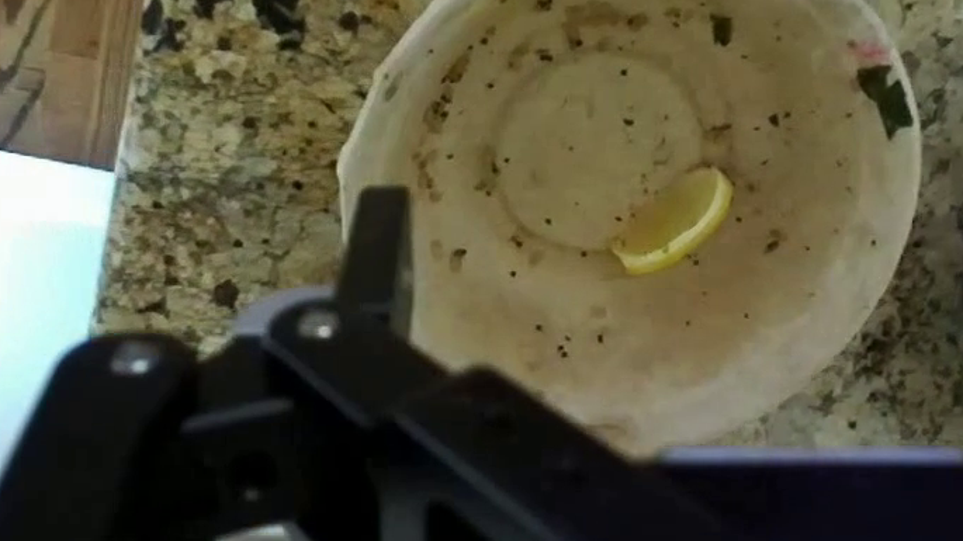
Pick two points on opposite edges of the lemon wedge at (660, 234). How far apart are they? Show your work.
True size ≈ 5.4 cm
Edges: (622, 266), (728, 180)
Size in the image = √((728 − 622)² + (266 − 180)²) = 136 px
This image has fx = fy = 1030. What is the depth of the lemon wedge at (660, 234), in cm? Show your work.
Distance = focal length × true size ÷ size in the image = 1030 × 5.4 ÷ 136 = 40.9 cm
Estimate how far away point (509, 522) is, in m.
0.082
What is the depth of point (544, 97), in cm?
39.5
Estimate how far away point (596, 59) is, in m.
0.394
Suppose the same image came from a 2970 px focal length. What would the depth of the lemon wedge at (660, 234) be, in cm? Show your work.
Distance = focal length × true size ÷ size in the image = 2970 × 5.4 ÷ 136 = 117.9 cm
